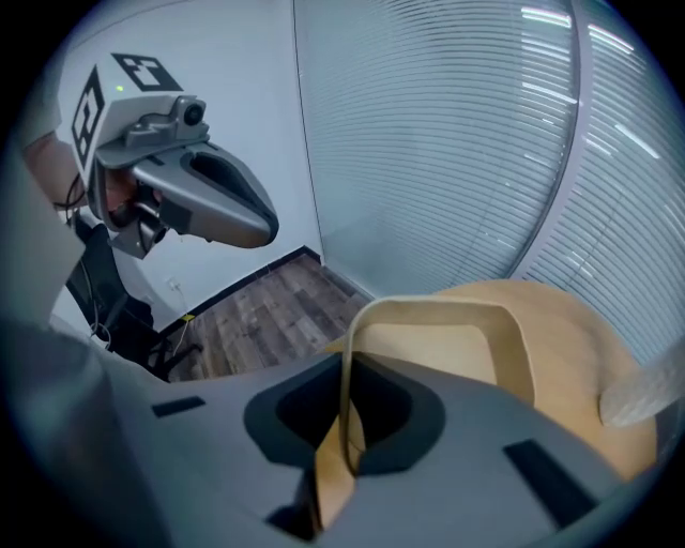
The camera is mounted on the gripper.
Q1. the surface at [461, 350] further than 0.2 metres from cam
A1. nope

